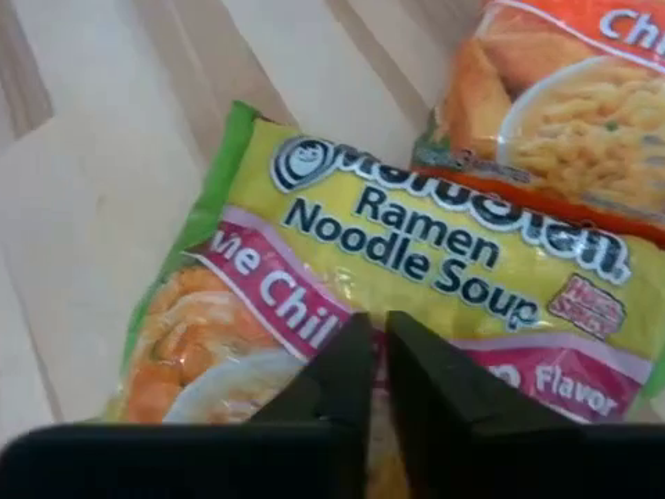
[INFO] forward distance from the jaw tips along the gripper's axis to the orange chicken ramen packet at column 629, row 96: 1 inch.
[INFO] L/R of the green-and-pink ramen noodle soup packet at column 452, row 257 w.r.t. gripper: Right.
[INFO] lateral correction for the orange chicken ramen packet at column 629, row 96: Right.
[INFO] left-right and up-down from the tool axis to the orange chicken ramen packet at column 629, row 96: Go 2.5 inches right and 2.1 inches up.
